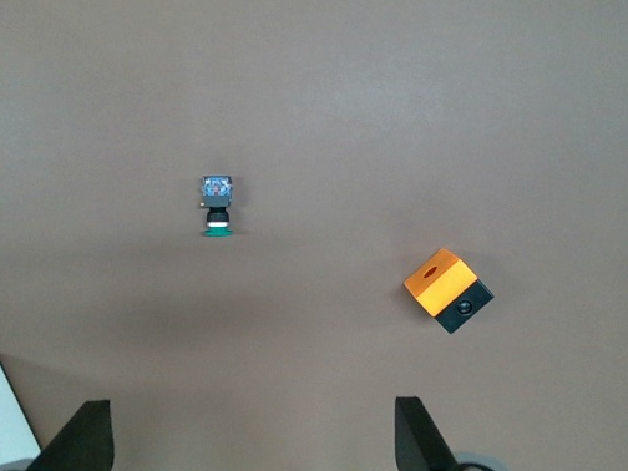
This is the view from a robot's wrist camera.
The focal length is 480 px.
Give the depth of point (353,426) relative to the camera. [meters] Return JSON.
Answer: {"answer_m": 0.701}
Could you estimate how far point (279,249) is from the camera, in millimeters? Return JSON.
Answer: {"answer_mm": 654}
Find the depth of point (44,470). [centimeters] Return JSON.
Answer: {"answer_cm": 11.1}
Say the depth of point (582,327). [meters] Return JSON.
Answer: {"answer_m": 0.684}
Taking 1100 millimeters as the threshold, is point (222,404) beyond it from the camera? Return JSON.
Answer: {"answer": false}
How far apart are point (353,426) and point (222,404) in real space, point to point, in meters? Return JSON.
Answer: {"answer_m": 0.191}
